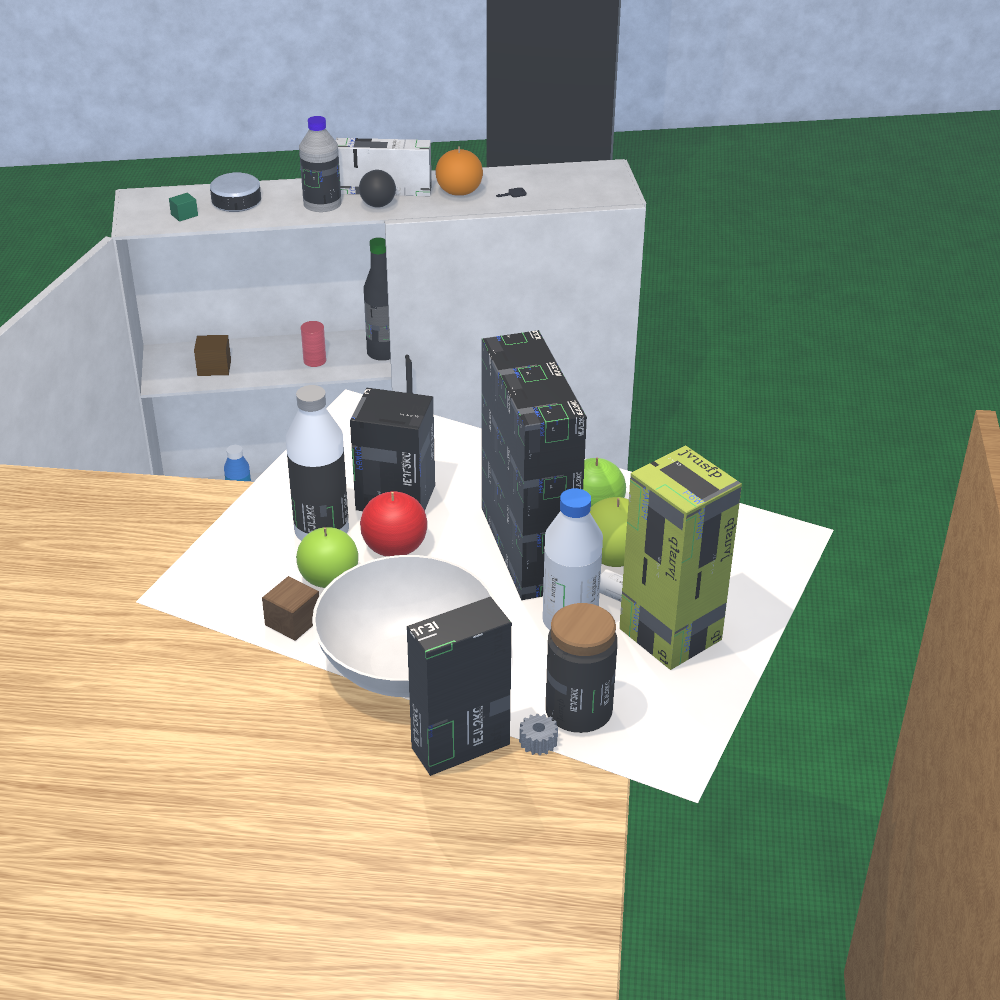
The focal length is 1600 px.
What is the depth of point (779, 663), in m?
2.786
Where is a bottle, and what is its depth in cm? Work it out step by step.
Position in the image: (571, 556)
Edges: (544, 558), (601, 560)
Size in pixels = sqrt((601 - 544)**2 + (560 - 558)**2) = 57 px
Actual size ~ 5.6 cm
Depth = focal length * actual size / size in pixels = 1600 * 5.6 / 57 = 157.2 cm
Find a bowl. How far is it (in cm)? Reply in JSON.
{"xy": [382, 613], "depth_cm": 162.7}
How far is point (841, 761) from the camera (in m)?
2.608
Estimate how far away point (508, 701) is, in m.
1.471
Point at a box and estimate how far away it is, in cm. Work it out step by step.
Position in the image: (393, 446)
Edges: (392, 391), (392, 491)
Size in pixels = 491 - 391 = 100 px
Actual size ~ 10.9 cm
Depth = focal length * actual size / size in pixels = 1600 * 10.9 / 100 = 174.4 cm
